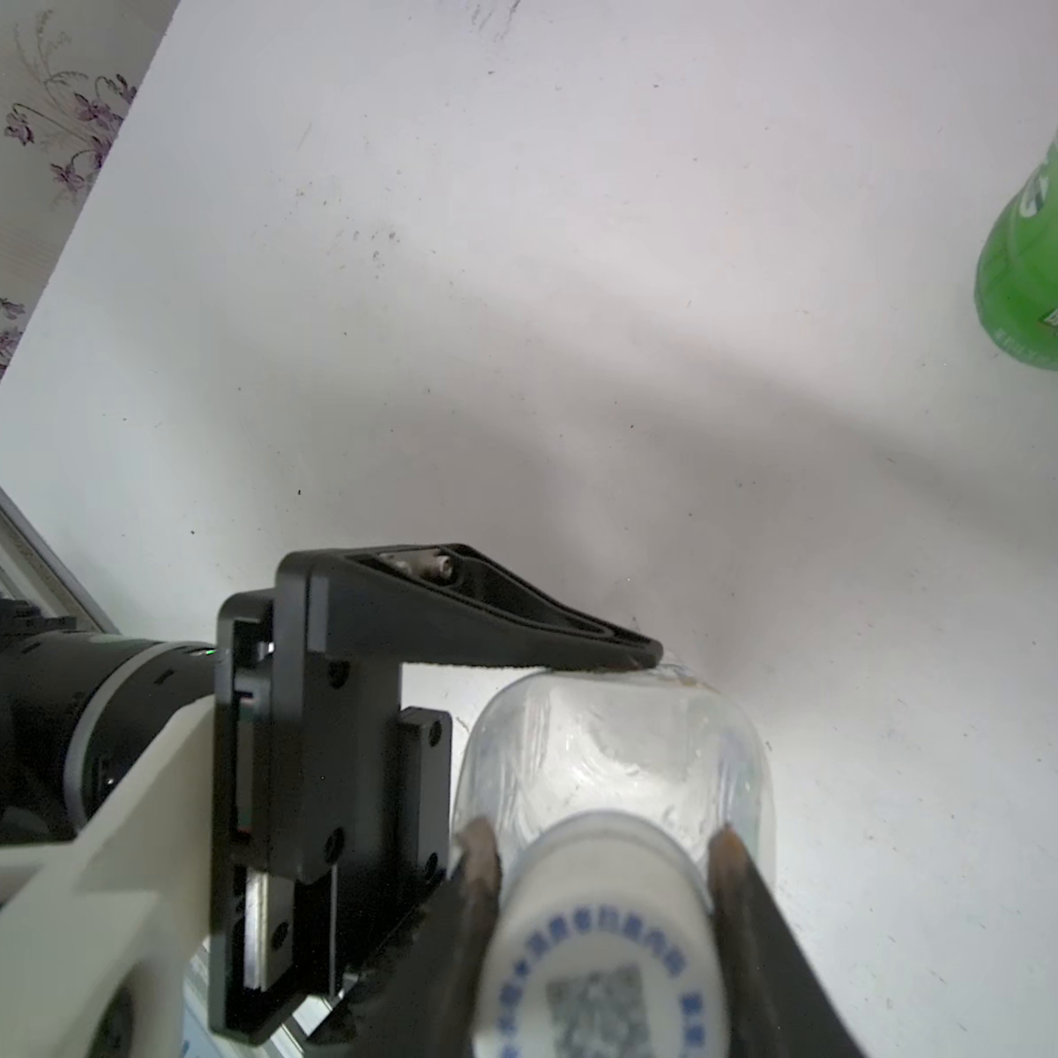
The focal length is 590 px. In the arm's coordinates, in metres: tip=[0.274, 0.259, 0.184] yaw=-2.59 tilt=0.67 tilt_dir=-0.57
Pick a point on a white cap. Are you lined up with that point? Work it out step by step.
White cap: at (600, 953)
Spot straight below the gripper: (604, 864)
Gap right in the image ≈ 0.009 m
Gap up in the image ≈ 0.001 m
Image right, in the arm's axes = (cos(yaw), sin(yaw)) = (cos(-2.59), sin(-2.59)) = (-0.852, -0.524)
Image up, in the arm's axes = (-sin(yaw), cos(yaw)) = (0.524, -0.852)
Move = gap right · image right + gap up · image up = 0.009 · (-0.852, -0.524) + 0.001 · (0.524, -0.852) = (-0.007, -0.006) m
New position = tip + move = (0.274, 0.259) + (-0.007, -0.006) = (0.267, 0.253) m
Length of the move = √((-0.007)² + (-0.006)²) = 0.009 m
Lined up (within 0.02 m)? 0.009 < 0.02, so yes
